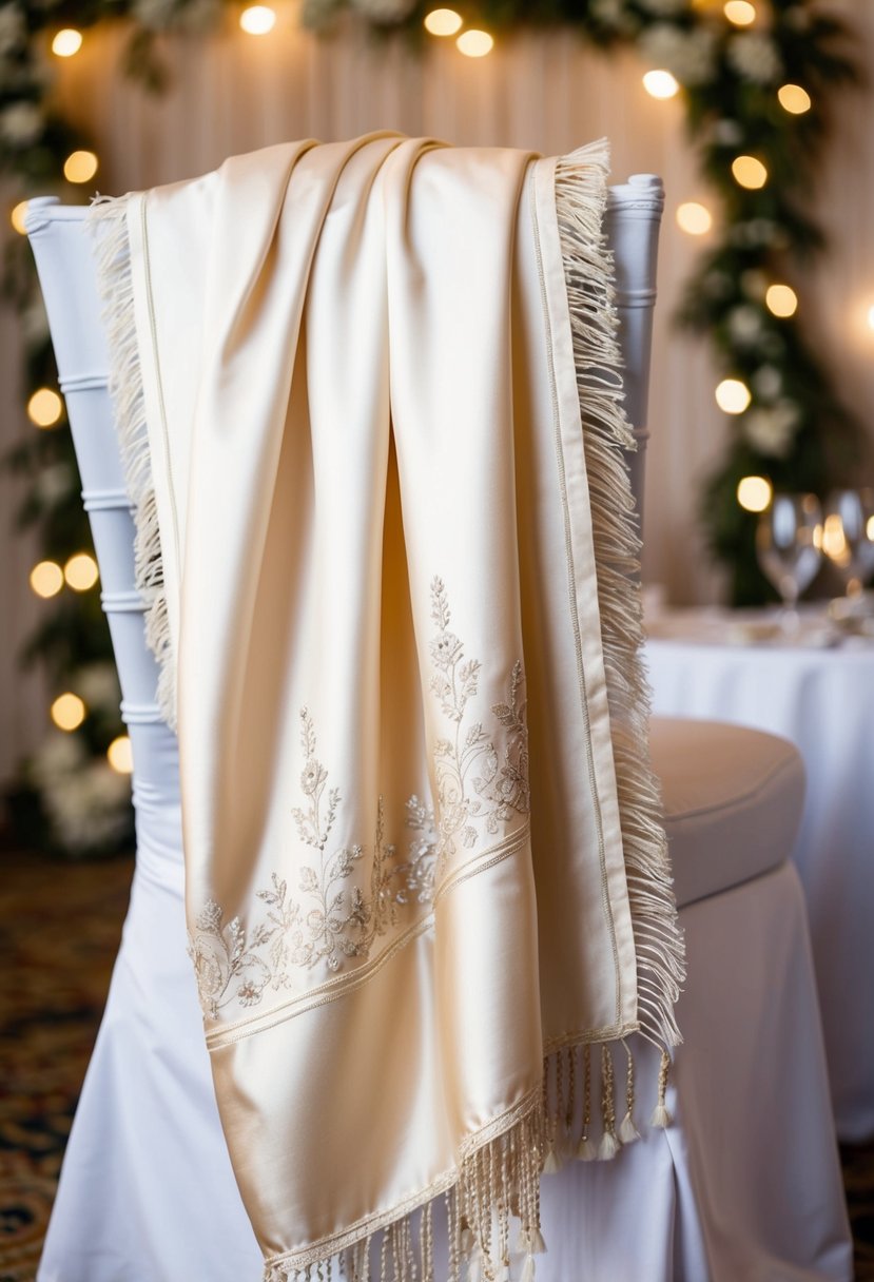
Prompt: Where along the depth axis is the chair back, counting from the camera? Report lengths in metres.
Response: About 1.45 m

Prompt: How far apart are the chair back seen at column 104, row 451 and the cream tassel seen at column 607, row 1108 in real space, point to point? Report lengths in metres.
Response: About 0.55 m

Prompt: Find the real distance, not the image one, between point column 267, row 196 and the tassel fringe seen at column 619, row 582. Report lengths in metres.
Response: About 0.33 m

Prompt: Is the tassel fringe seen at column 619, row 582 in excess of 0.8 m from the lens? Answer yes or no.
Response: Yes

Prompt: Depth to the cream tassel seen at column 607, row 1108, please. Report lengths in metres.
Response: About 1.39 m

Prompt: How far from the camera would you say point column 610, row 381 is? Report lengths in metres.
Response: About 1.38 m

Prompt: Give the depth of point column 244, row 603 relative to the camera. Report lengths in metres.
Response: About 1.34 m

